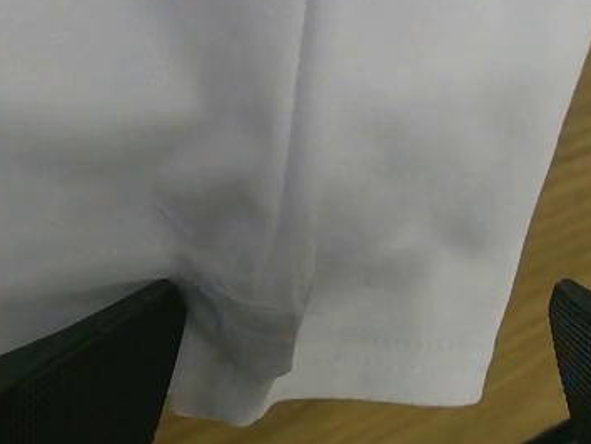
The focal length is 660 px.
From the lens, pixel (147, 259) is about 15 centimetres away.
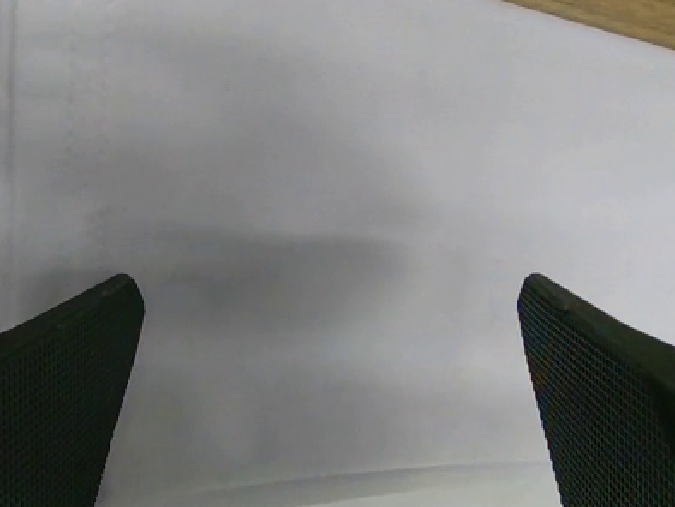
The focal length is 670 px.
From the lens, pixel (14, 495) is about 10 centimetres away.
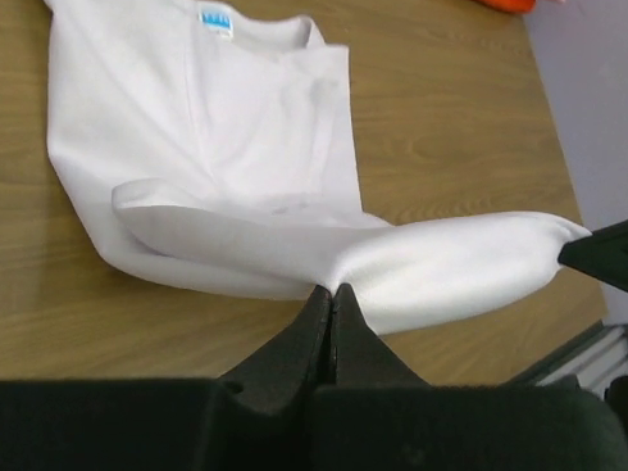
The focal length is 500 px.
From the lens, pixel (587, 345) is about 66 centimetres away.
